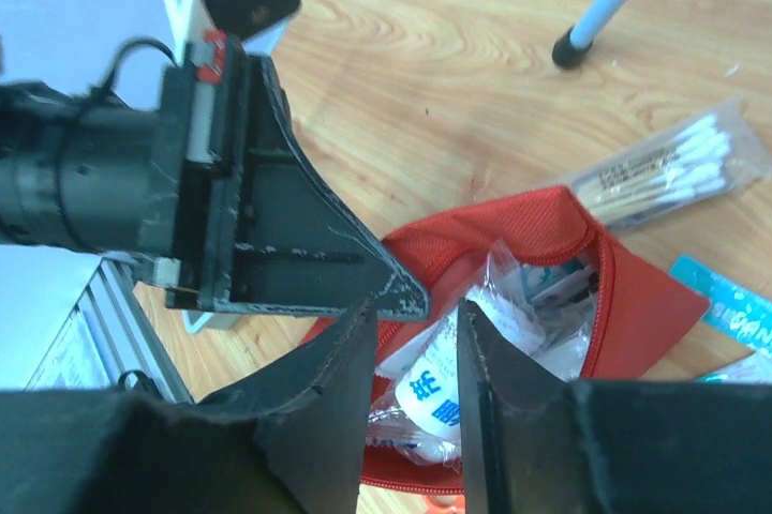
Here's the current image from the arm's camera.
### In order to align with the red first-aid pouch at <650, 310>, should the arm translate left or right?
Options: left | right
right

